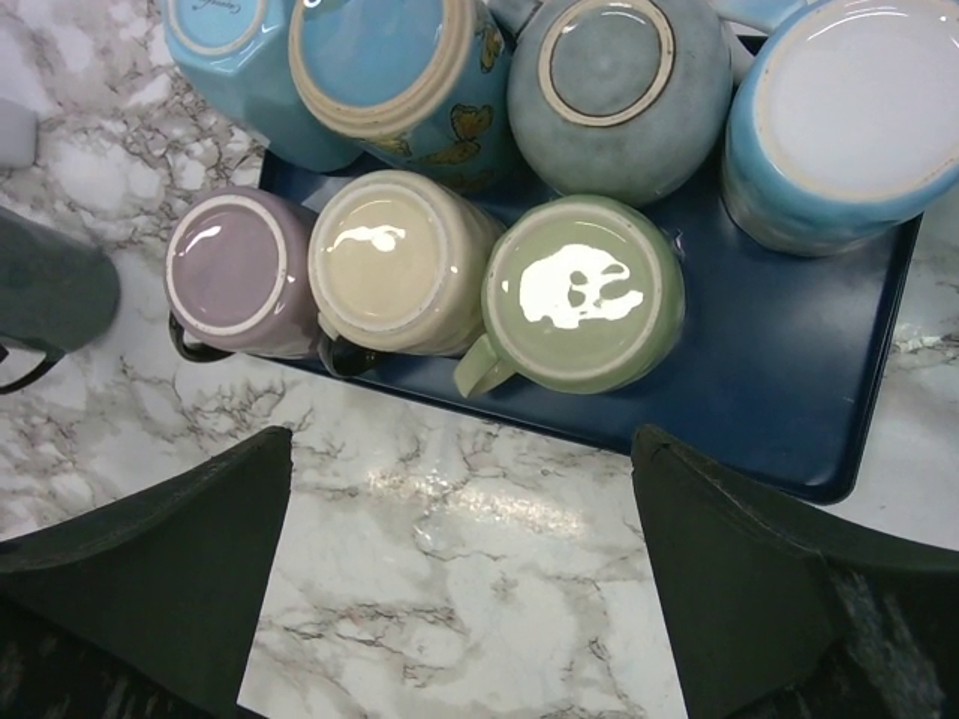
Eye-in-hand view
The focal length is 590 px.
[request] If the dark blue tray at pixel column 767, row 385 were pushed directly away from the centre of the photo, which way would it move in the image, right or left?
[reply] right
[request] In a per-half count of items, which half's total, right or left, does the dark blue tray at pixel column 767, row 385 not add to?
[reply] left
